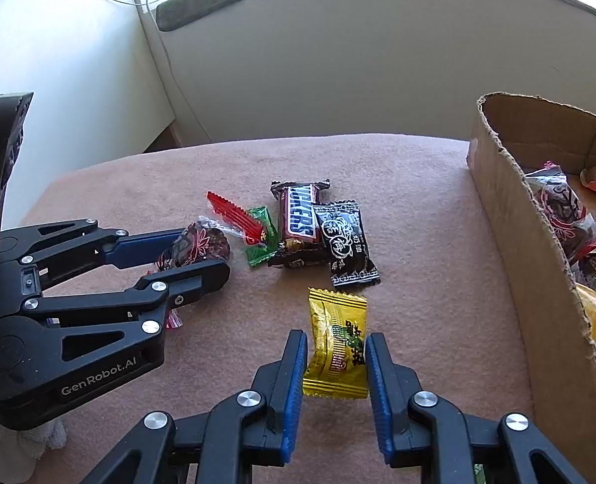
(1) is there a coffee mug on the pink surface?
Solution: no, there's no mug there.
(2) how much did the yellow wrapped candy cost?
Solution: i can't tell its price from the photo.
(3) Given the yellow candy at (336, 342) and the cloth at (430, 248), return the one closer to the camera.
Solution: The yellow candy
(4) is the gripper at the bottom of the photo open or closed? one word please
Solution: open
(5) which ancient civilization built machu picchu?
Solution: machu picchu was built by the inca.
